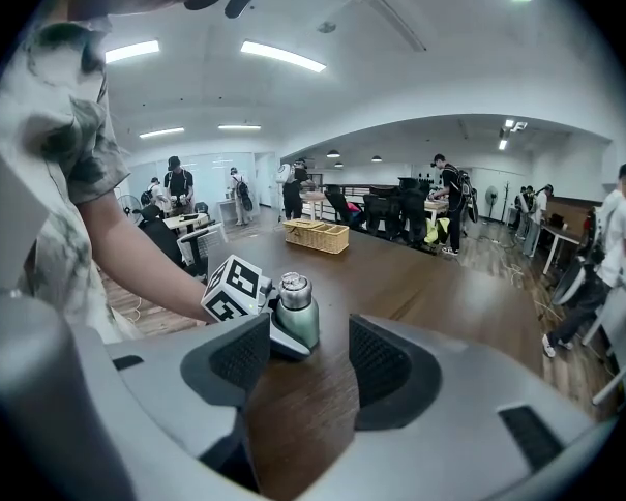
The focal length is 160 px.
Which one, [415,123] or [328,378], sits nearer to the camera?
[328,378]

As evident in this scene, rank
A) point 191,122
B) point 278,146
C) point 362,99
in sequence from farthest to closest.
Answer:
point 278,146 → point 191,122 → point 362,99

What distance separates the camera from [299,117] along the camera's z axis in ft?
13.04

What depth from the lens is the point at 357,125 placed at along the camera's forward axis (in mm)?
2753

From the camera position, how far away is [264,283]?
257 millimetres

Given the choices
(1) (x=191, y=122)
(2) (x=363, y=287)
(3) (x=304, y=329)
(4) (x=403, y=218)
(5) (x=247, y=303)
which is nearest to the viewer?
(5) (x=247, y=303)

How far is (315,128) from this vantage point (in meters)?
3.71

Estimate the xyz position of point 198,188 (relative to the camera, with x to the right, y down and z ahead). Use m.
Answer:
(-3.786, -1.986, 4.211)

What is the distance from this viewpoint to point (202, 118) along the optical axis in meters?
3.40

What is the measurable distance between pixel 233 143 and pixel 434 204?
605.5 centimetres

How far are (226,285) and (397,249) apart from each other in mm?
687

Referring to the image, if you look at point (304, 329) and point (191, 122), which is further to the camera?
point (191, 122)

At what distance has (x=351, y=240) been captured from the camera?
2.583 ft

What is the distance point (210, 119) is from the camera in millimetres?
3573

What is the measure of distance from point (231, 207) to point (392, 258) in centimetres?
542.1

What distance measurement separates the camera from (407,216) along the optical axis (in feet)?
5.95

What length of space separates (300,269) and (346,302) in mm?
217

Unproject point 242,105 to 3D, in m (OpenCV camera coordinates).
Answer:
(-2.112, -4.337, 3.334)

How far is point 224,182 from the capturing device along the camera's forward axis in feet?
15.22

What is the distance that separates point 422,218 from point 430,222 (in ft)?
0.48

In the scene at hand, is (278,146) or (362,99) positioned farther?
(278,146)

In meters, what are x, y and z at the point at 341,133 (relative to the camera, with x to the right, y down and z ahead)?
(0.706, -2.793, 3.136)

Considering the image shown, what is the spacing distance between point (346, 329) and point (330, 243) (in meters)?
0.40
